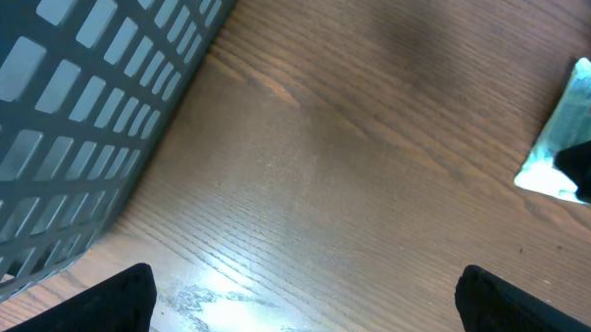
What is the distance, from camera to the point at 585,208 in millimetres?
305

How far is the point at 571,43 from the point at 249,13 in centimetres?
33.1

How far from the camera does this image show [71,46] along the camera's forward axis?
0.476ft

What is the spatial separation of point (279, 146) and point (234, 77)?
0.082 meters

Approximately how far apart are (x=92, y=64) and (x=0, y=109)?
4.7 cm

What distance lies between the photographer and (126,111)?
8.53 inches

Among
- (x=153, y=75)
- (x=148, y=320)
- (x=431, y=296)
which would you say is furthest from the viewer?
(x=431, y=296)

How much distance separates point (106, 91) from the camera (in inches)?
7.27

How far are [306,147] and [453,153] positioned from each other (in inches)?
5.75

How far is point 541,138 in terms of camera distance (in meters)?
0.309

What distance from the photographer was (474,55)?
317 mm

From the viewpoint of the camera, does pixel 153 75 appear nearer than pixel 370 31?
Yes

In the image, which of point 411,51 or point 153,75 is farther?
point 411,51

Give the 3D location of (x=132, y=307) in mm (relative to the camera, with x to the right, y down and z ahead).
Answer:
(-46, 40, 89)

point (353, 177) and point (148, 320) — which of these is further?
point (353, 177)

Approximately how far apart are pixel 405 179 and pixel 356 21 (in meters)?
0.168

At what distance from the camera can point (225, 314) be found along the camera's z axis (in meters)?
0.306

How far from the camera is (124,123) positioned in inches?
8.81

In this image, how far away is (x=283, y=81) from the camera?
319 mm

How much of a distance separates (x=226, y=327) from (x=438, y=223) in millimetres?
229

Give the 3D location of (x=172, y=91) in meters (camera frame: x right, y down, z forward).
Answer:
(-0.106, -0.065, 0.279)

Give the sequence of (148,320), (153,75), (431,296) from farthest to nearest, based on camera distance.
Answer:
1. (431,296)
2. (153,75)
3. (148,320)

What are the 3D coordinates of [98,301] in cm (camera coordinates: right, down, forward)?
(-4.6, 3.2, 7.5)
